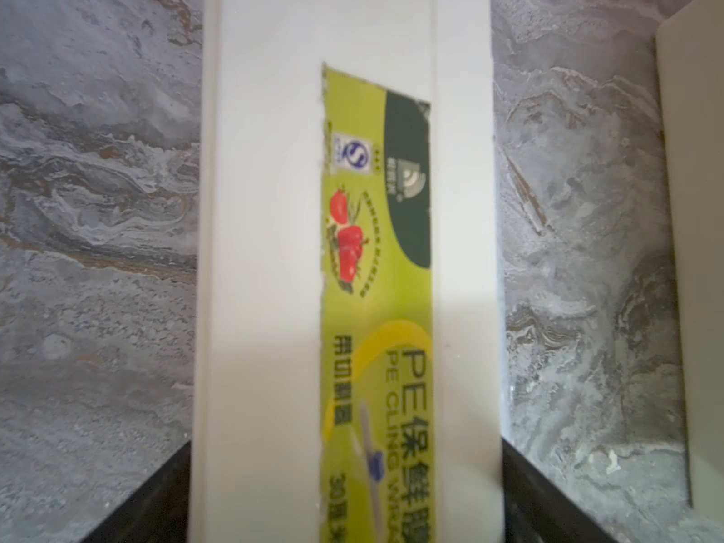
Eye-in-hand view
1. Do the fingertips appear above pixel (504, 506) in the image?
yep
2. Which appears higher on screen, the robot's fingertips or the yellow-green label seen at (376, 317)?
the yellow-green label seen at (376, 317)
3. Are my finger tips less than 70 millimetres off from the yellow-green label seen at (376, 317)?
yep
